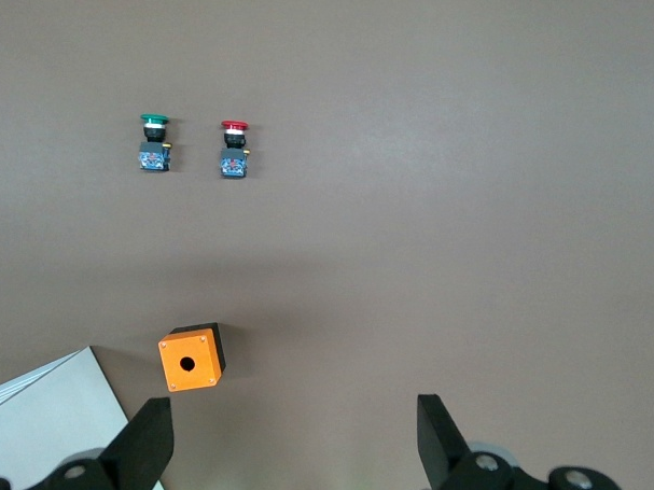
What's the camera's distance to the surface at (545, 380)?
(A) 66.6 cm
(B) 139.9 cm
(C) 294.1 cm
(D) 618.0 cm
A
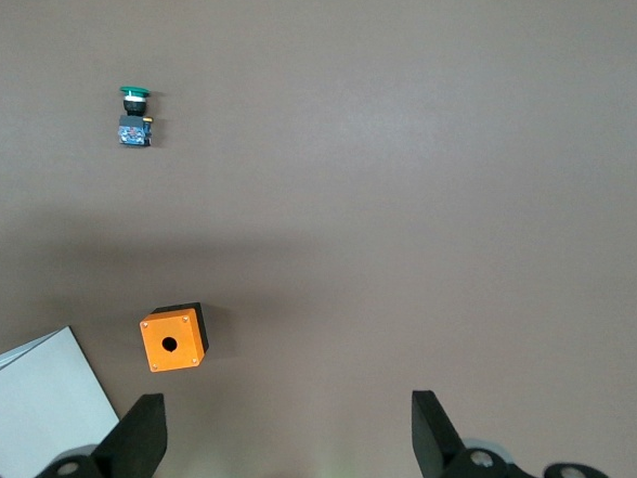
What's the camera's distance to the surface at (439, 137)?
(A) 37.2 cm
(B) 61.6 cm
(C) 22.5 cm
B
